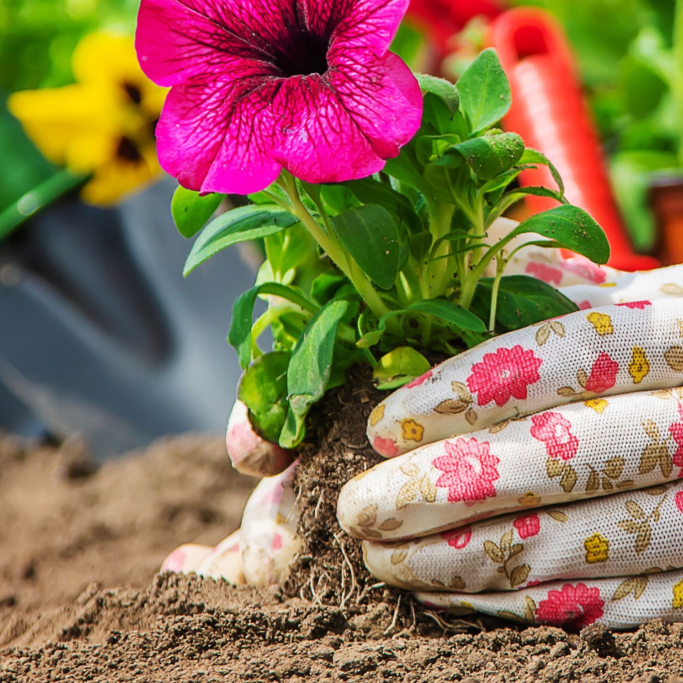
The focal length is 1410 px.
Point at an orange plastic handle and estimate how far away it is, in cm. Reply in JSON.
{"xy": [558, 122], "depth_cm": 40.8}
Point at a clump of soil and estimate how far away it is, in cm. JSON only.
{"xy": [321, 495], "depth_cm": 27.5}
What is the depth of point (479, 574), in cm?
26.3
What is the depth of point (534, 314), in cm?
26.3
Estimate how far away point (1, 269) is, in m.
0.499
